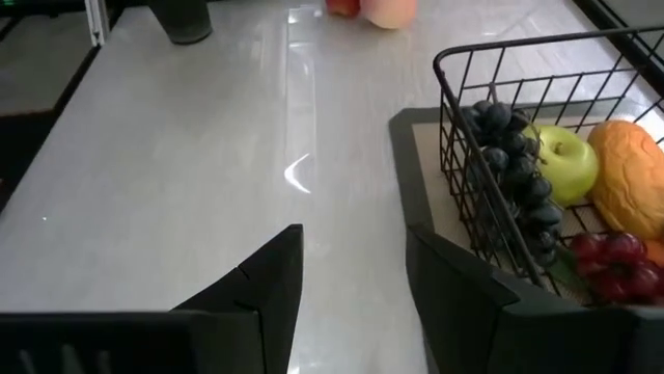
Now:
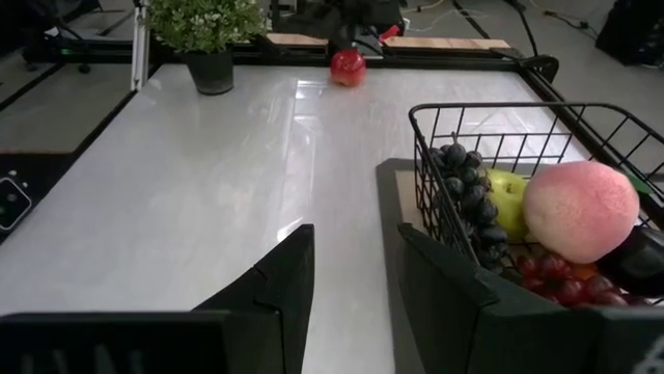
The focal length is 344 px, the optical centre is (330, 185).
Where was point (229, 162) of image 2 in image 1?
[218, 129]
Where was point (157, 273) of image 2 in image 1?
[152, 276]
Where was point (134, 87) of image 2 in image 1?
[96, 42]
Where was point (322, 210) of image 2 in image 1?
[329, 181]
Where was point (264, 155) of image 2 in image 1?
[257, 116]
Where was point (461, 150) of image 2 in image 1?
[505, 111]
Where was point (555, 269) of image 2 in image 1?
[626, 252]
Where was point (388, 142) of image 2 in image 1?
[401, 88]
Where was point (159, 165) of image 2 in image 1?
[138, 141]
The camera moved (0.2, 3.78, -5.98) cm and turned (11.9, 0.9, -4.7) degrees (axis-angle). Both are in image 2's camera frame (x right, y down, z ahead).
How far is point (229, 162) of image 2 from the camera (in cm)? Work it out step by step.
Same point in image 1: (218, 129)
Lens distortion: small
Corrected for the turn = (218, 129) rotated by (-11.9, -0.9, 4.7) degrees = (216, 192)
Disparity in y = 192 - 162 = 30 px
Pixels from centre = 192 - 185 = 7 px
Depth = (focal length * move down - pixels from centre * move ahead) / disparity = (344 * 3.78 - 7 * (-5.98)) / 30 = (1300.32 - (-41.86)) / 30 = 1342.18 / 30 = 44.7 cm
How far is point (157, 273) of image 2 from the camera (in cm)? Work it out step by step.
Same point in image 1: (152, 276)
Lens distortion: small
Corrected for the turn = (152, 276) rotated by (-11.9, -0.9, 4.7) degrees = (120, 342)
Disparity in y = 342 - 273 = 69 px
Pixels from centre = 342 - 185 = 157 px
Depth = (focal length * move down - pixels from centre * move ahead) / disparity = (344 * 3.78 - 157 * (-5.98)) / 69 = (1300.32 - (-938.86)) / 69 = 2239.18 / 69 = 32.5 cm
